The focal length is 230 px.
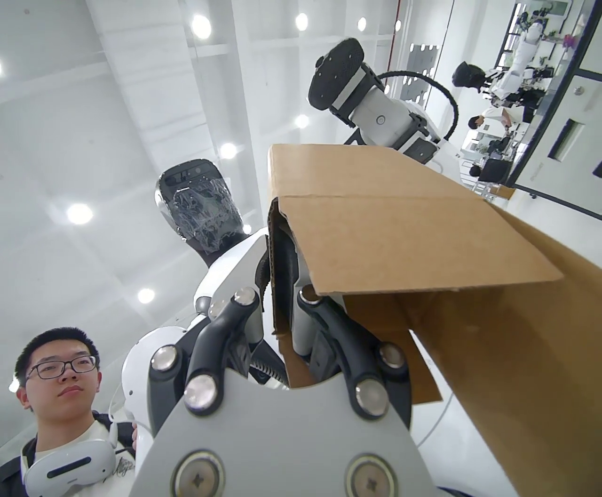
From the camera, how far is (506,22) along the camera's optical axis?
149.45 inches

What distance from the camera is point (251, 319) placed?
0.277ft

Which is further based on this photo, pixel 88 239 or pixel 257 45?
pixel 257 45

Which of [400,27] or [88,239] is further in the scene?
[400,27]

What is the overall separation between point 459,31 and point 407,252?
284.50 inches

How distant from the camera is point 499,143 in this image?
13.783 ft

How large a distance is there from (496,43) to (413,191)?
690.6 cm

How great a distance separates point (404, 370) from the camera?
61 millimetres

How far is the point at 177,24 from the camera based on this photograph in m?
2.60

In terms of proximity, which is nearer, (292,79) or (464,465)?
(464,465)

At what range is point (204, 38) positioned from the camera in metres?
3.00

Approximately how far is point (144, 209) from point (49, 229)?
3.687 feet

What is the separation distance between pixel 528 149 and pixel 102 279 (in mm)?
4616

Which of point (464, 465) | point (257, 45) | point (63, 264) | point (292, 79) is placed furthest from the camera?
point (292, 79)

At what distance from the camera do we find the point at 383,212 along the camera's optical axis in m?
0.09

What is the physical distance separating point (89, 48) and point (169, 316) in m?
4.20

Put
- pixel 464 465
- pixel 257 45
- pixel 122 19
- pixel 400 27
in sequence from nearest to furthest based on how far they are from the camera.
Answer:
pixel 464 465 → pixel 122 19 → pixel 257 45 → pixel 400 27

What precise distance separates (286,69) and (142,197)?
322.3cm

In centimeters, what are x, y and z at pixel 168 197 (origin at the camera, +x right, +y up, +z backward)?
(-26.4, 8.3, -46.9)

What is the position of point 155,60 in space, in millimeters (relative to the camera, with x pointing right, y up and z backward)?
(-1687, 2147, -2614)

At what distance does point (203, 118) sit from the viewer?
10.625ft

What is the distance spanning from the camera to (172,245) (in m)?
3.86

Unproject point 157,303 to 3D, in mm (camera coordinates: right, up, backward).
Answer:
(-2511, -1222, -4088)
